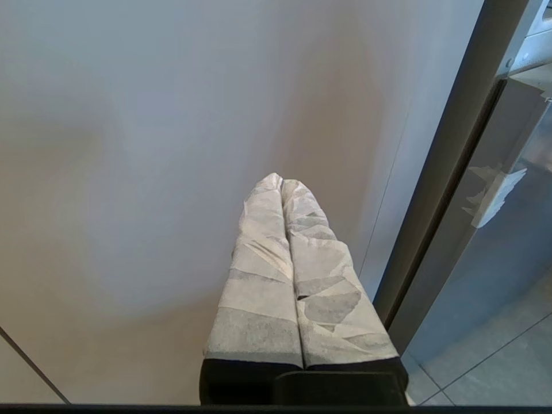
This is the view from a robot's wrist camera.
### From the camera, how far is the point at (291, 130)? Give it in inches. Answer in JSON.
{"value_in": 14}

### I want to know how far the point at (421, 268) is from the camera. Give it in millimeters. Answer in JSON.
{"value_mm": 680}

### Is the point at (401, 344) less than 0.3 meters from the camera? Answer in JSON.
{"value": false}

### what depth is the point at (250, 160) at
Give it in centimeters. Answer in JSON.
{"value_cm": 35}

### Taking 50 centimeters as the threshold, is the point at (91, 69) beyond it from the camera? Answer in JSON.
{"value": false}

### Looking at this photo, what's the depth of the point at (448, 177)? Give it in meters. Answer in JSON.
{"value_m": 0.55}

